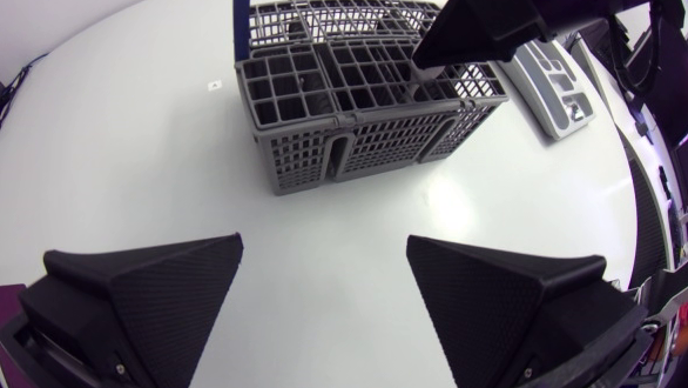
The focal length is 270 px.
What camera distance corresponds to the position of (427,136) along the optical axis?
0.230 meters

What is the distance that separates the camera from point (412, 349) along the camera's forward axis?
0.224m

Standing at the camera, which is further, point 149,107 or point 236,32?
point 149,107

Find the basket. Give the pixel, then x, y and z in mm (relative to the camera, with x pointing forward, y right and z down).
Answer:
(364, 100), at (174, 15, -63)

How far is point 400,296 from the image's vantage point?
0.791ft

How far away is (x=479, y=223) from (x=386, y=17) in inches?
9.58

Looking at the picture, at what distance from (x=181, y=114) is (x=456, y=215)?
34.3 cm

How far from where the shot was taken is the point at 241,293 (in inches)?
8.62

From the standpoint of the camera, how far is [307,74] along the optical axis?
164mm

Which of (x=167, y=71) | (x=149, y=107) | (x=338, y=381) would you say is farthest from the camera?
(x=167, y=71)

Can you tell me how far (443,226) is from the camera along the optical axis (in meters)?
0.273

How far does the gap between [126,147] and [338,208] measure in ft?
0.882

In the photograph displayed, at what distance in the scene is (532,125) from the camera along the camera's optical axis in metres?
0.362

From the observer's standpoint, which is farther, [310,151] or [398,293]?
[398,293]

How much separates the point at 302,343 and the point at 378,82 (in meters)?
0.226

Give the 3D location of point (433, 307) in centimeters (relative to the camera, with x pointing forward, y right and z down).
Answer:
(8.8, 3.3, 4.2)

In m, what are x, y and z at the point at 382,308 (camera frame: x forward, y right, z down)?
(0.235, 0.037, 0.109)

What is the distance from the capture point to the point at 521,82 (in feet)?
1.192
